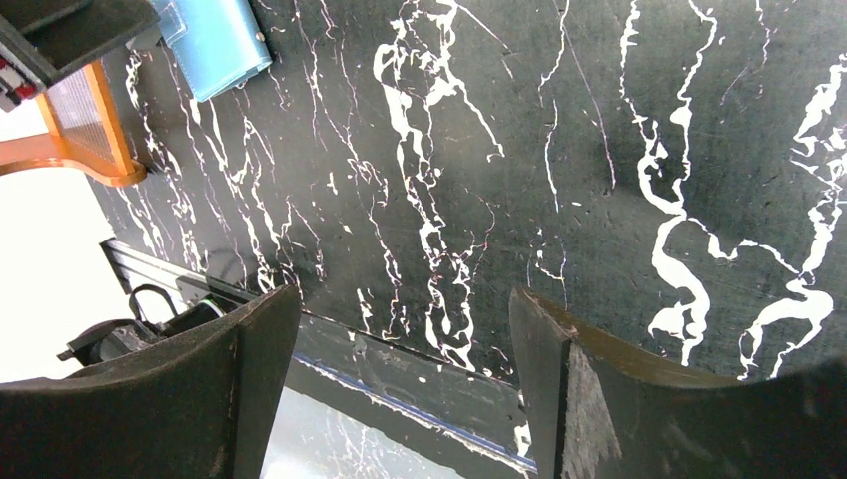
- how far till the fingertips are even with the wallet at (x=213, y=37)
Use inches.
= 7.9
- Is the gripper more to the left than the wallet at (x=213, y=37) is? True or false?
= False
